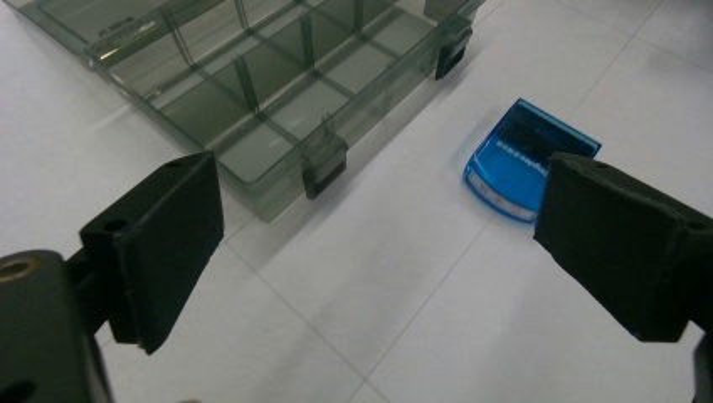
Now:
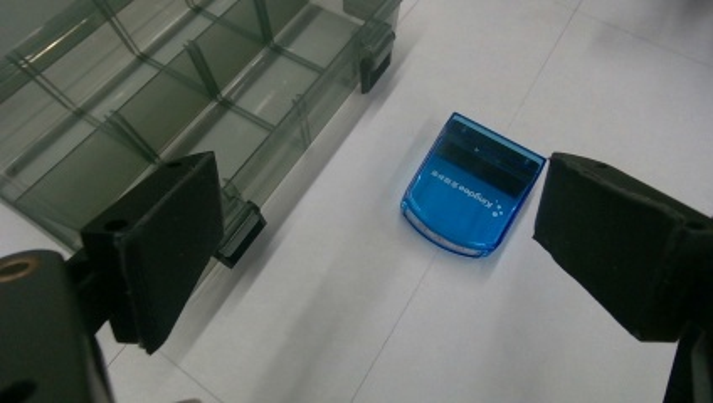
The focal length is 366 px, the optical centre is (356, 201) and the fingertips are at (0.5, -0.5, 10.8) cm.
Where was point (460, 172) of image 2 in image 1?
[522, 145]
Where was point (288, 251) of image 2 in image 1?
[362, 195]
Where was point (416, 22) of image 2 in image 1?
[486, 30]
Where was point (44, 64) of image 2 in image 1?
[182, 21]
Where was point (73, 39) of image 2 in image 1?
[206, 4]
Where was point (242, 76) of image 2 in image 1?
[332, 55]
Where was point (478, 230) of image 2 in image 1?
[535, 196]
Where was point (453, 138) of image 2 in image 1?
[517, 118]
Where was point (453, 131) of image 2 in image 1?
[517, 113]
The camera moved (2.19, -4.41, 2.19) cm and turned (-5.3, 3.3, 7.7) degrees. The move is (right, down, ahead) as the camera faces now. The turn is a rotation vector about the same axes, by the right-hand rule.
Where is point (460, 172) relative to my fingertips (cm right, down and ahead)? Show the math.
Same point in image 1: (522, 145)
Lens distortion: small
Without the rotation = (522, 145) rotated by (5.3, -3.3, -7.7) degrees = (489, 91)
Disparity in y = 91 - 172 = -81 px
Pixels from centre = 91 - 201 = -110 px
Depth = (focal length * move down - pixels from centre * move ahead) / disparity = (366 * (-4.41) - (-110) * 2.19) / (-81) = (-1614.06 - (-240.9)) / (-81) = -1373.16 / (-81) = 17.0 cm
Right of the camera = (x - centre x) * depth / focal length = (460 - 356) * 17.0 / 366 = 4.8 cm
Down from the camera = (y - centre y) * depth / focal length = (172 - 201) * 17.0 / 366 = -1.3 cm
From the fingertips = (right, down, depth) - fingertips = (4.8, -1.3, 17.0) - (0.5, -0.5, 10.8) = (4.3, -0.8, 6.2) cm
Is that point where the fingertips would close? no
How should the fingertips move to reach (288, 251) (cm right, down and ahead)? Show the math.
Same point in image 1: (362, 195)
Lens distortion: small
Without the rotation = (362, 195) rotated by (5.3, -3.3, -7.7) degrees = (338, 162)
Disparity in y = 162 - 251 = -89 px
Pixels from centre = 162 - 201 = -39 px
Depth = (focal length * move down - pixels from centre * move ahead) / disparity = (366 * (-4.41) - (-39) * 2.19) / (-89) = (-1614.06 - (-85.41)) / (-89) = -1528.65 / (-89) = 17.2 cm
Right of the camera = (x - centre x) * depth / focal length = (288 - 356) * 17.2 / 366 = -3.2 cm
Down from the camera = (y - centre y) * depth / focal length = (251 - 201) * 17.2 / 366 = 2.3 cm
From the fingertips = (right, down, depth) - fingertips = (-3.2, 2.3, 17.2) - (0.5, -0.5, 10.8) = (-3.7, 2.8, 6.4) cm
Is that point where the fingertips would close? no
